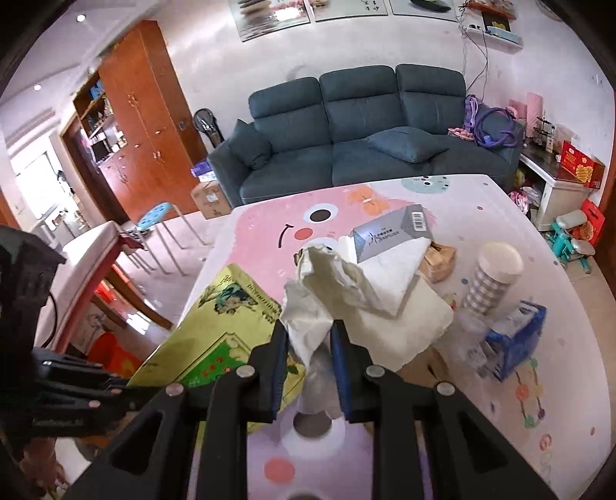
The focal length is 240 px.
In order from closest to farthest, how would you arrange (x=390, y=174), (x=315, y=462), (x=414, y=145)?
(x=315, y=462) → (x=414, y=145) → (x=390, y=174)

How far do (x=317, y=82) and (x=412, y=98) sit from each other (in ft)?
2.31

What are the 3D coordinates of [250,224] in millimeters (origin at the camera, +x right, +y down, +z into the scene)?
(-123, -85, 479)

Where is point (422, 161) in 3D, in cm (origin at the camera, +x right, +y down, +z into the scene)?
(59.6, -54.4, 105.3)

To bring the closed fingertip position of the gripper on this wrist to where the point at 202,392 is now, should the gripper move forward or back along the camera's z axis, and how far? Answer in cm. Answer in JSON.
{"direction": "back", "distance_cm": 6.1}

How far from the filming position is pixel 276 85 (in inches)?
55.21

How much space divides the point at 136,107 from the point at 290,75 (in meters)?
1.43

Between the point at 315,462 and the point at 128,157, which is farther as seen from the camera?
the point at 128,157

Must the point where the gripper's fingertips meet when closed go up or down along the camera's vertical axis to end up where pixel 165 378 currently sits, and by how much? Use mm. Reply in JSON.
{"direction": "down", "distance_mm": 43}

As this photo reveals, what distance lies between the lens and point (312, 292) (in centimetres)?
12.9

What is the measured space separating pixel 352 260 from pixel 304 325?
0.685 feet

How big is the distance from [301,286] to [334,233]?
0.27 m

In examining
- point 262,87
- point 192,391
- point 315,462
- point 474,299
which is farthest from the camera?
point 262,87

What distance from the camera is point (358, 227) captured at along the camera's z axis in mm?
322

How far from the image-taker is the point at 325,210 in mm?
445

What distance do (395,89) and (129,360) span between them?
2.38 metres

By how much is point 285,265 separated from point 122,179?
2.74m

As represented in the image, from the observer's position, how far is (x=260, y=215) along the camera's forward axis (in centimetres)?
49.7

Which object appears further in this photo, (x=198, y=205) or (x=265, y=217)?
(x=198, y=205)

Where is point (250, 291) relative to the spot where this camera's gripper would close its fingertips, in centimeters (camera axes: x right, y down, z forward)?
(-4.6, -1.6, 5.0)

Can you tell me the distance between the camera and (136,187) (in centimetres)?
197.8

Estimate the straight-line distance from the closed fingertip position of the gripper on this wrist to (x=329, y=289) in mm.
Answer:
27

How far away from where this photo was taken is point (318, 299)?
0.13 m

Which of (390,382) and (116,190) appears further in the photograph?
(116,190)

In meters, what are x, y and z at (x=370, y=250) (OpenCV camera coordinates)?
(0.079, -0.018, 0.293)

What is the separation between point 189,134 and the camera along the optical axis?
1.72 m

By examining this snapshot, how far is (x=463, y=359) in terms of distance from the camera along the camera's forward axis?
0.19m
